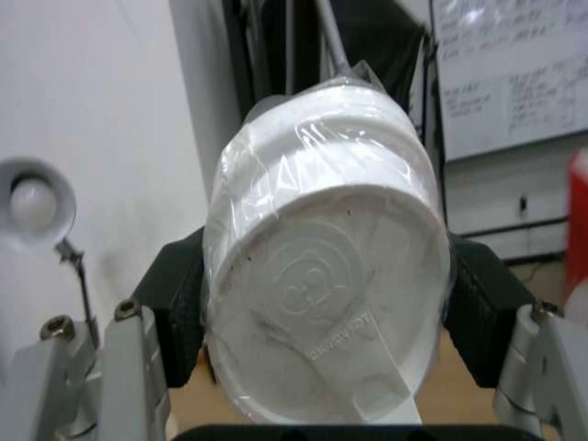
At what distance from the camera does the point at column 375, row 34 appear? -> About 102.1 centimetres
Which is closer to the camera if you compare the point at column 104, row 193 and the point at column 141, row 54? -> The point at column 141, row 54
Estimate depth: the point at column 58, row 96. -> About 75.6 centimetres
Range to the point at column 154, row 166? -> About 72.6 centimetres
